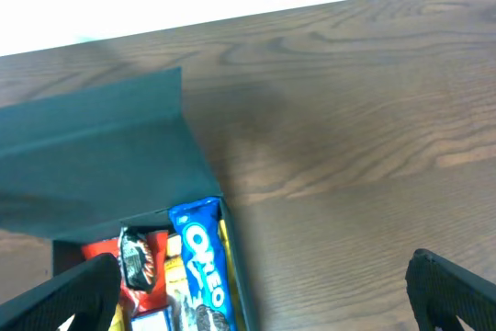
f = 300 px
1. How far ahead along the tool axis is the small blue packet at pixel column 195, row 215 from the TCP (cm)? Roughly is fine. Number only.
21
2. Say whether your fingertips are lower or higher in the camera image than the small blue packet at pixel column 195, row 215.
lower
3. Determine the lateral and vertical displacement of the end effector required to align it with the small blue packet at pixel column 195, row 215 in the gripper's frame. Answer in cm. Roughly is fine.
8 left, 12 down
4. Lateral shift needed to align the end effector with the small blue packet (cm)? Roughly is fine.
8 left
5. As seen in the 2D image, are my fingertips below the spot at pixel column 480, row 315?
no
